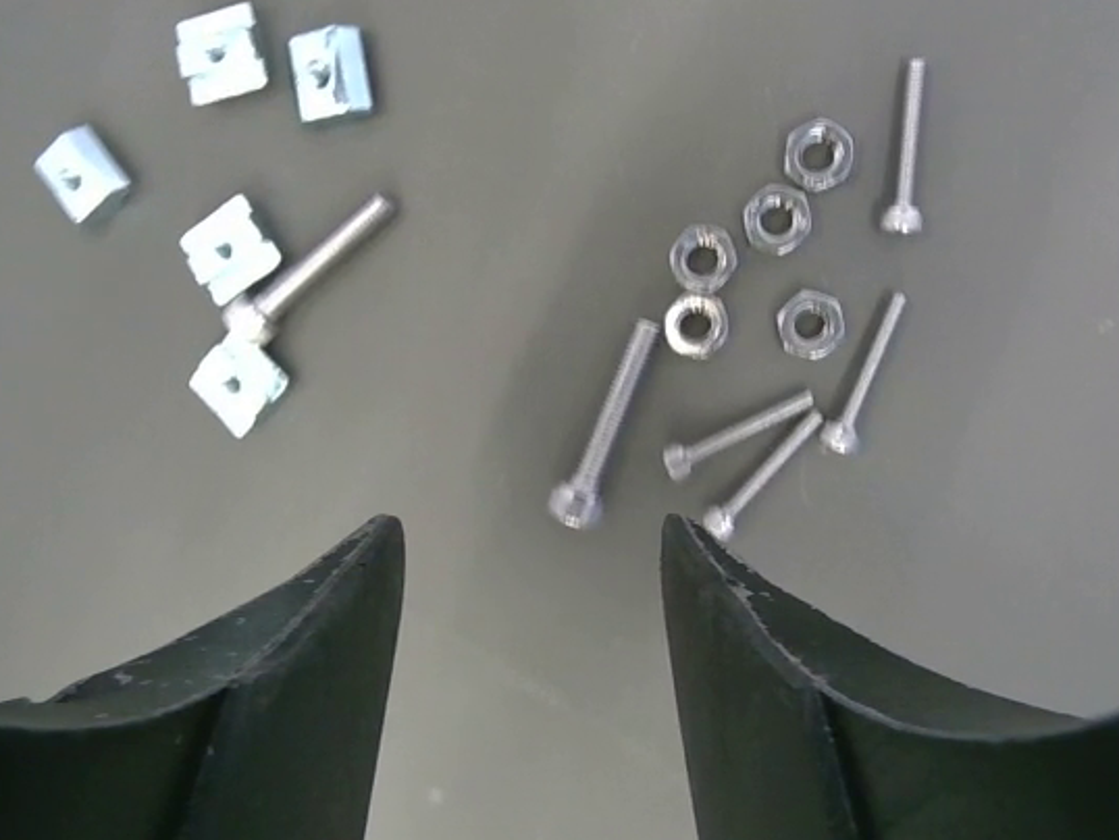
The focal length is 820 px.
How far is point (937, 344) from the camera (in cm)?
17.3
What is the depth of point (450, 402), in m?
0.196
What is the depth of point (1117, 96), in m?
0.160
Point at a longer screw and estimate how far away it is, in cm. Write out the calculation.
Pixel: (577, 502)
Opposite edges: (569, 527), (628, 340)
Span in pixels = sqrt((628 - 569)**2 + (527 - 340)**2) = 196 px
True span ~ 4.6 cm
Distance = focal length * true span / span in pixels = 820 * 4.6 / 196 = 19.2 cm
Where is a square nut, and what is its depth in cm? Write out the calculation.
Pixel: (77, 169)
Opposite edges: (57, 140), (109, 212)
Span in pixels = sqrt((109 - 57)**2 + (212 - 140)**2) = 89 px
True span ~ 2.1 cm
Distance = focal length * true span / span in pixels = 820 * 2.1 / 89 = 19.3 cm
